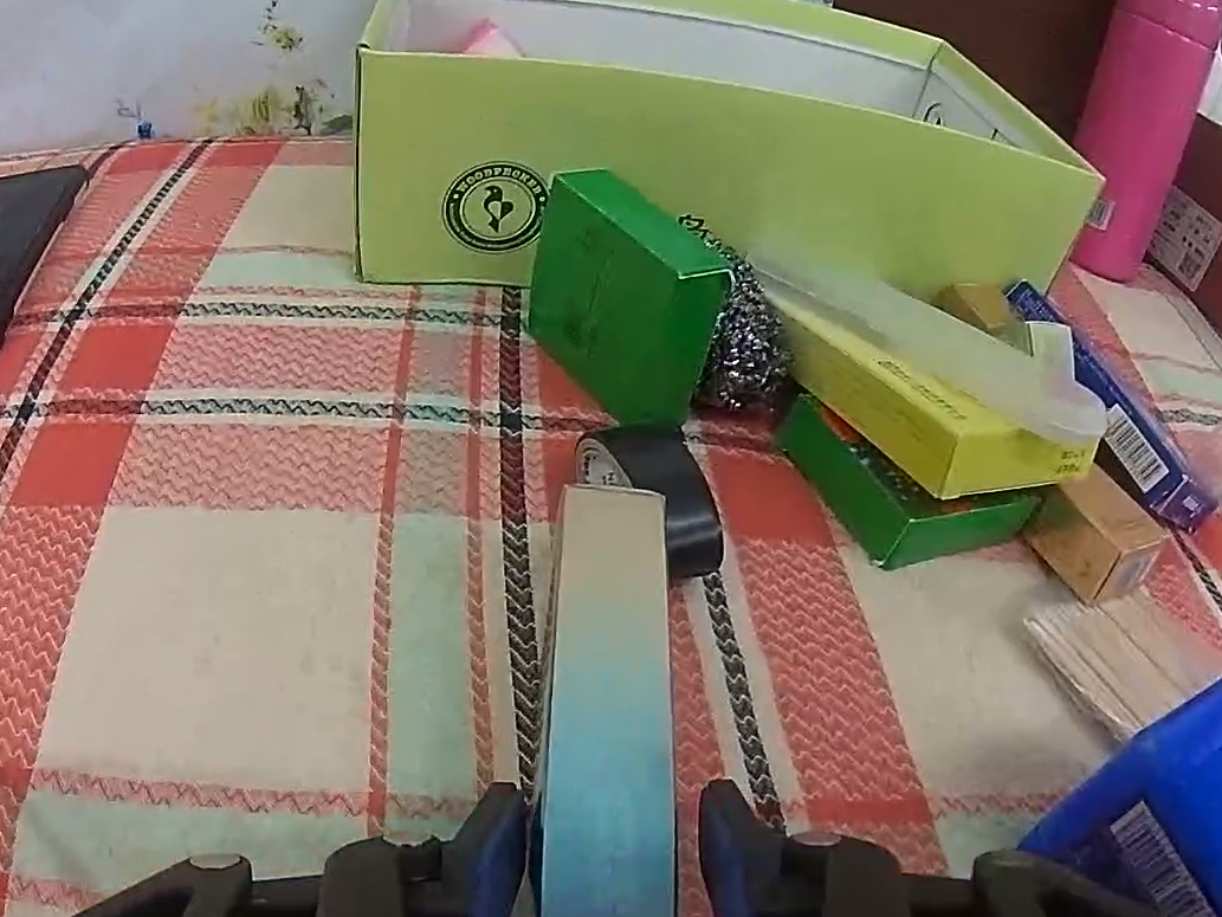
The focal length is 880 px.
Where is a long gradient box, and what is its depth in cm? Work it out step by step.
Position in the image: (606, 723)
Endpoints: (540, 765), (673, 765)
Size in pixels = 673 - 540 = 133 px
Actual size ≈ 2.2 cm
Depth = focal length * actual size / size in pixels = 880 * 2.2 / 133 = 14.6 cm
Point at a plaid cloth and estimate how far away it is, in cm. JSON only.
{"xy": [180, 546], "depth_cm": 20.6}
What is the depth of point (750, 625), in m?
0.224
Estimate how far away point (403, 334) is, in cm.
27.3
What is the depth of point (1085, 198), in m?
0.290
